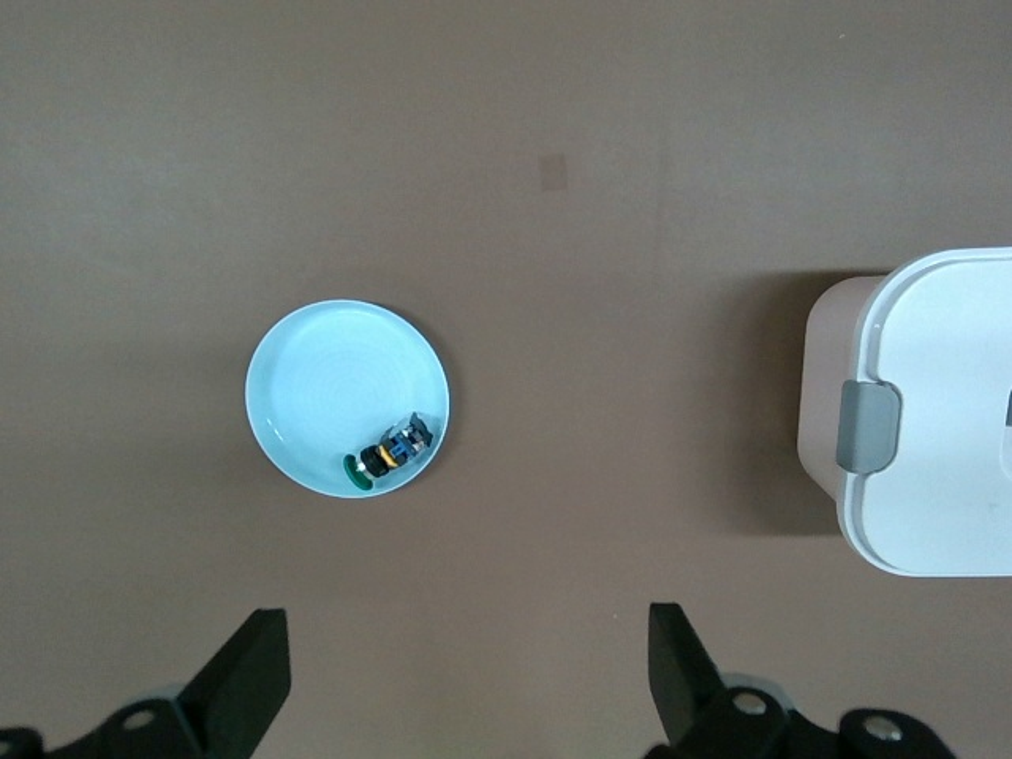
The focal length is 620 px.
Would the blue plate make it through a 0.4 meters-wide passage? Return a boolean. true
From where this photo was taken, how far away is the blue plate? Maybe 0.559 meters.
